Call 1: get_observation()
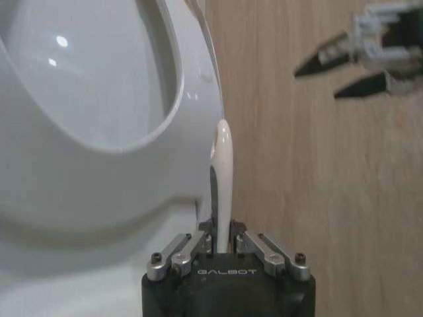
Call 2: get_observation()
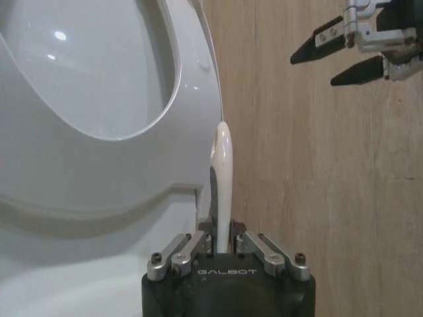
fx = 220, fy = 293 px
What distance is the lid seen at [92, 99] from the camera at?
11.7 inches

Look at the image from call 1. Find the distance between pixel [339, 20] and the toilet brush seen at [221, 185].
22.0 inches

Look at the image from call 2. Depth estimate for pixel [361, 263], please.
18.2 inches

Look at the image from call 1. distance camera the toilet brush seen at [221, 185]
6.7 inches

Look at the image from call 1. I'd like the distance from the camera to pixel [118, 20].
13.4 inches

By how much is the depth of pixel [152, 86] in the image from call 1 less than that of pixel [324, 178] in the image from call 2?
6.8 inches

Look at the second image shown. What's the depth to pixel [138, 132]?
10.3 inches

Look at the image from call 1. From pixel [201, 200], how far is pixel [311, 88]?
15.9 inches

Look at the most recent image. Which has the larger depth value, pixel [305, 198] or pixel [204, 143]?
pixel [305, 198]

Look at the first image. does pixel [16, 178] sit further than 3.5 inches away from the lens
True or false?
true

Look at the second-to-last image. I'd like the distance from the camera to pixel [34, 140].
7.5 inches

